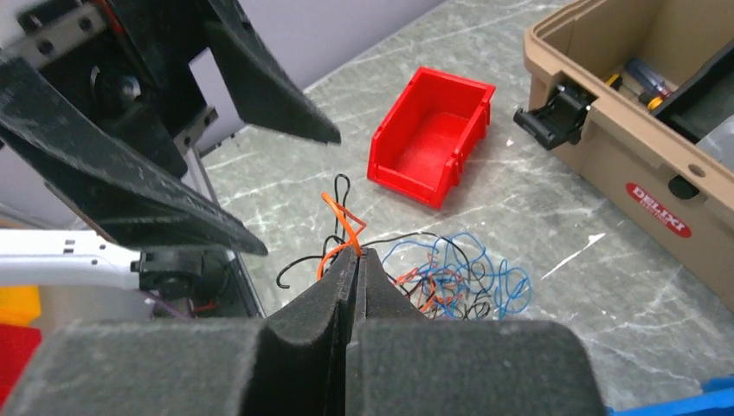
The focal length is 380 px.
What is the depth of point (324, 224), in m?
0.57
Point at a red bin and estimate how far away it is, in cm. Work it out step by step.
Position in the image: (428, 139)
Edges: (397, 191), (463, 77)
Size in the image = √((463 - 397)² + (191 - 77)²) = 132 px
Actual size ≈ 18.5 cm
Depth = focal length · actual size / size in the image = 380 · 18.5 / 132 = 53.3 cm
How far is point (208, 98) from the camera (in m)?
0.66
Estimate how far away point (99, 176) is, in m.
0.15
